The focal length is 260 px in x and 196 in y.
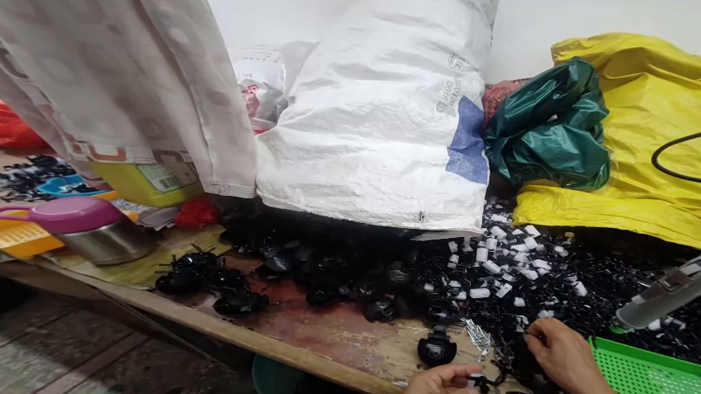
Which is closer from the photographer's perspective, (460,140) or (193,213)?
(460,140)

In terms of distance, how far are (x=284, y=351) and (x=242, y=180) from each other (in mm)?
326

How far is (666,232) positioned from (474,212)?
0.306 meters

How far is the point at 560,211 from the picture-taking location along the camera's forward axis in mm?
390

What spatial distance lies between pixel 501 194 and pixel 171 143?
0.628 meters

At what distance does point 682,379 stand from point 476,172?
0.486 m

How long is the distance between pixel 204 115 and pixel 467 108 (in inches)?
15.92

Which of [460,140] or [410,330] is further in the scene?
[460,140]

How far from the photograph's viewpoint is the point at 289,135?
48.8 cm

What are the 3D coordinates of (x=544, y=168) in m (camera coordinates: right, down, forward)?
(0.373, -0.084, 0.443)

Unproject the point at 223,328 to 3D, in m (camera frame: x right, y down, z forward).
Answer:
(-0.161, 0.233, 0.390)

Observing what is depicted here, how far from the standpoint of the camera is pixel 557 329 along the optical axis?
0.209m

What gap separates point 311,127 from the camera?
49.0 centimetres

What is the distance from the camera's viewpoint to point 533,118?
44.2 cm

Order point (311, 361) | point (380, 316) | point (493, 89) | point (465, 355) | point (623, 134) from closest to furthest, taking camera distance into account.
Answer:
point (465, 355)
point (311, 361)
point (380, 316)
point (623, 134)
point (493, 89)

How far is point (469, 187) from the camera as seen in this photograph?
0.400 m

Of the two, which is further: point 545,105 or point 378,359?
point 545,105

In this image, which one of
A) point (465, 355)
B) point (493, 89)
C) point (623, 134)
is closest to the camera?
point (465, 355)

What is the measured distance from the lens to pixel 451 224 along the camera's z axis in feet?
1.110

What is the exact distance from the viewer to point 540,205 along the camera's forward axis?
0.434m

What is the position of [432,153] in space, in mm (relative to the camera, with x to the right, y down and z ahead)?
(136, -95, 431)

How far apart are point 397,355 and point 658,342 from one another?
1.247 feet

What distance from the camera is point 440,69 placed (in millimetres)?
504
